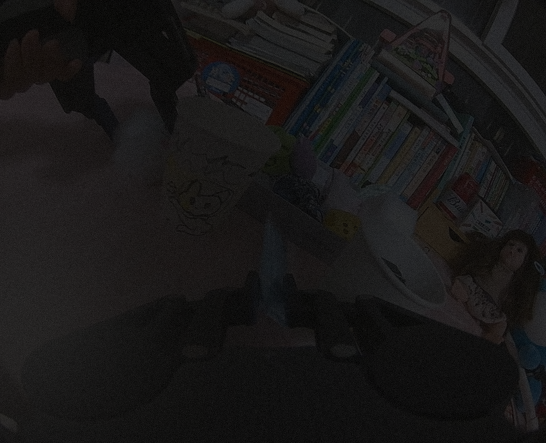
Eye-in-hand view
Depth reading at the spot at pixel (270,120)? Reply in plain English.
52.8 centimetres, roughly.

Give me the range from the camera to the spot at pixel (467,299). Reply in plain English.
That's 36.6 centimetres.

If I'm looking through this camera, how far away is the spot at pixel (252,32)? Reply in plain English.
Close to 43.6 centimetres.

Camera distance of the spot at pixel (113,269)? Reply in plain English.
It's about 13.2 centimetres away.

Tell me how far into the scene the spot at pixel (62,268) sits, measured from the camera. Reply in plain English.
I'd estimate 10.9 centimetres.

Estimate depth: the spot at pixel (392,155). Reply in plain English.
That's 53.6 centimetres.

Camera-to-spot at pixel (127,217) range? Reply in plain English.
Estimated at 16.8 centimetres.

